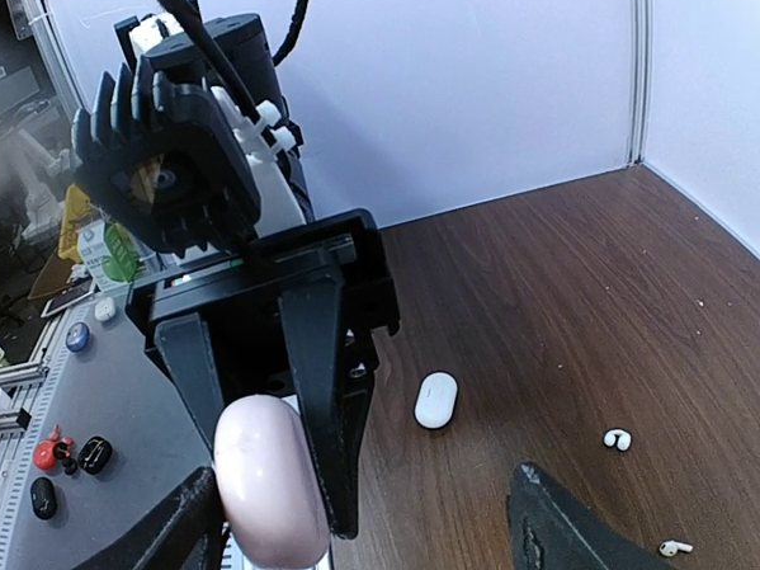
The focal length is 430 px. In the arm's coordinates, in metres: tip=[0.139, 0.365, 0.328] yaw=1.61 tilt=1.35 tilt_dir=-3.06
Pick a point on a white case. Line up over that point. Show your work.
White case: pixel (435, 400)
Going straight down, the gripper lands: below the image
Offset right in the image ≈ 0.021 m
Offset up in the image ≈ 0.222 m
Image right, in the arm's axes = (cos(yaw), sin(yaw)) = (cos(1.61), sin(1.61)) = (-0.039, 0.999)
Image up, in the arm's axes = (-sin(yaw), cos(yaw)) = (-0.999, -0.039)
Move = offset right · image right + offset up · image up = 0.021 · (-0.039, 0.999) + 0.222 · (-0.999, -0.039) = (-0.223, 0.012) m
Target = tip + move = (0.139, 0.365) + (-0.223, 0.012) = (-0.084, 0.377) m
Distance to move = √((-0.223)² + 0.012²) = 0.223 m
Lined up to begin with (within 0.02 m)? 0.223 ≥ 0.02, so no
